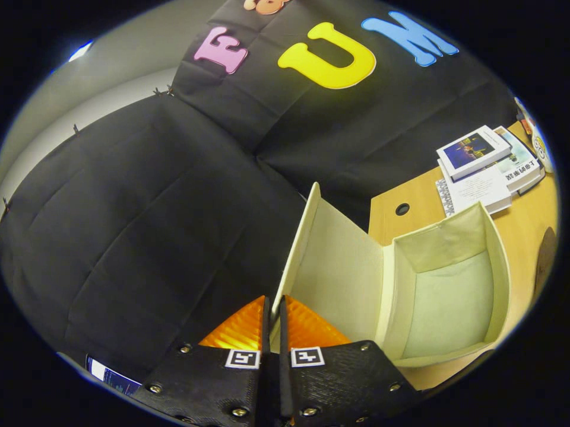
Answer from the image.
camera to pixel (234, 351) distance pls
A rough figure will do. approximately 6cm
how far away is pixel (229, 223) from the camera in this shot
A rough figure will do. approximately 72cm
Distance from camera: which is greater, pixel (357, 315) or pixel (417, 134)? pixel (417, 134)
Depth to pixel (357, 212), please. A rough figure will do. approximately 96cm
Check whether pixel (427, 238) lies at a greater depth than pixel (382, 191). nope
